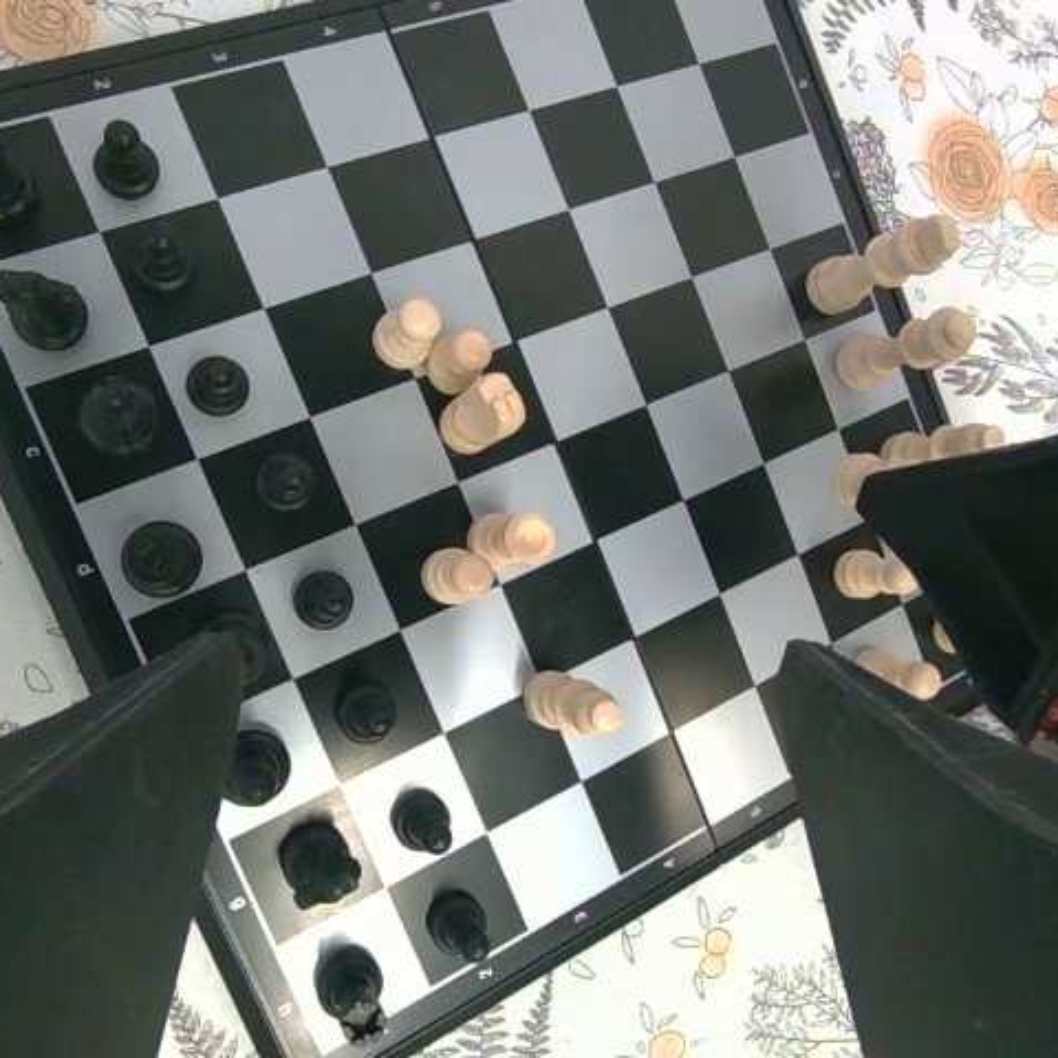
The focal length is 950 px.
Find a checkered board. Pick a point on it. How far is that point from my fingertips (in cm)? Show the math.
Where the fingertips would meet: at (513, 659), depth ≈ 14.9 cm
Checkered board: at (552, 164), depth ≈ 28.4 cm
Ahead = object depth - fingertip depth = 28.4 - 14.9 = 13.5 cm
Right of the fingertips ≈ 1.0 cm
Down from the fingertips ≈ -13.1 cm
Distance = √(ahead² + right² + down²) = √(13.5² + 1.0² + (-13.1)²) = 18.8 cm
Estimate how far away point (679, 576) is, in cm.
29.2
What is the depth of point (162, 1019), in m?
0.119
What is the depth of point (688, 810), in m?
0.290
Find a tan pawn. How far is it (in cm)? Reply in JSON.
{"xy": [408, 329], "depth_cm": 24.2}
